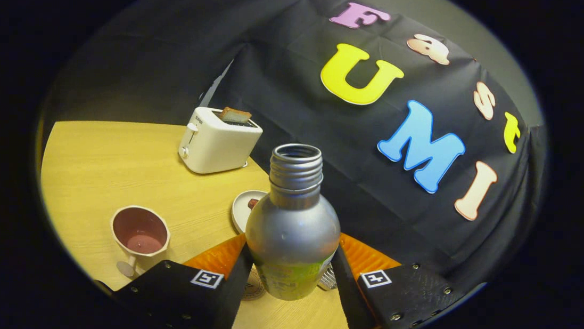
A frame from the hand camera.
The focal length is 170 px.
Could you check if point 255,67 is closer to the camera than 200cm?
Yes.
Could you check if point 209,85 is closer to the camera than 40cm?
No.
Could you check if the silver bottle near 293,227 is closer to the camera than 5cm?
No.
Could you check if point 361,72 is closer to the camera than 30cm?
No.
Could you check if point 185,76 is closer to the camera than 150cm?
Yes.
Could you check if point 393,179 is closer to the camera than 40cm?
No.
